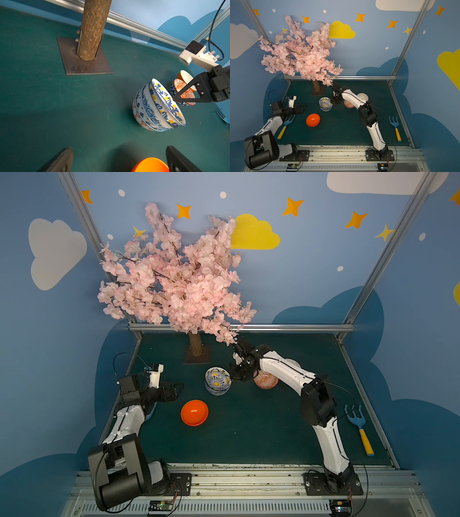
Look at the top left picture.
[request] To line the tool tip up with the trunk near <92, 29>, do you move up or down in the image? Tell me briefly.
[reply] Nudge it up.
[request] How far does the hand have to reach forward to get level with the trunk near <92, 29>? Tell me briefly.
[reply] 7.9 inches along the approach axis.
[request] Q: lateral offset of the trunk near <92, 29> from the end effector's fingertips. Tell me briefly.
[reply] 2.4 inches left.
